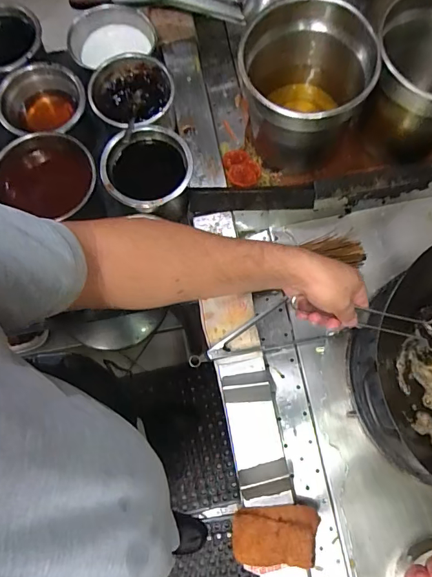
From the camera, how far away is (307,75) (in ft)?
2.881

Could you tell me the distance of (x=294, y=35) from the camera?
2.690ft

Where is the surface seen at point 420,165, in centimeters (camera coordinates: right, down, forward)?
(41.7, -24.7, 87.0)

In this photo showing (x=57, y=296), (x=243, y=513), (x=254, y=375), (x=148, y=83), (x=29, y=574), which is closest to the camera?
(x=29, y=574)

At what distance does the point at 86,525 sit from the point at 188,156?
62.9 centimetres

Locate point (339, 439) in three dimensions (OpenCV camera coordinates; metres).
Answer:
(0.228, 0.279, 0.737)

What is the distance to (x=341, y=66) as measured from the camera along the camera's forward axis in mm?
817

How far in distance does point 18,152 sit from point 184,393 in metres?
0.964

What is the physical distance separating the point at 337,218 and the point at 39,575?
31.29 inches

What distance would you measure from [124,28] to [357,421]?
92.2cm

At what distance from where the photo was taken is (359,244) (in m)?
0.812

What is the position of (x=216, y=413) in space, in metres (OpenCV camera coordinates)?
(0.004, 0.455, 1.470)

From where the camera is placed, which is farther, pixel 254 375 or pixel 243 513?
pixel 254 375

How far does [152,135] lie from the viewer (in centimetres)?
80.3

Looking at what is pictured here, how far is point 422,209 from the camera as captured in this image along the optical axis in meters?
0.880

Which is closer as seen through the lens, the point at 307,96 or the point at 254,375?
the point at 254,375

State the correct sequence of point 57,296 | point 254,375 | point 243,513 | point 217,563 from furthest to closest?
point 217,563 → point 254,375 → point 243,513 → point 57,296

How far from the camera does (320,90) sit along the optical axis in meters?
0.896

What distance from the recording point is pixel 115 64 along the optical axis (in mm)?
859

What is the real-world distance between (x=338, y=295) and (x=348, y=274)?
1.21 inches

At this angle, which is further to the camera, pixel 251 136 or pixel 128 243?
pixel 251 136

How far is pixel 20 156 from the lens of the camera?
799 millimetres

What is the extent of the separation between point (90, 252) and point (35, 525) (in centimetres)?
23.6
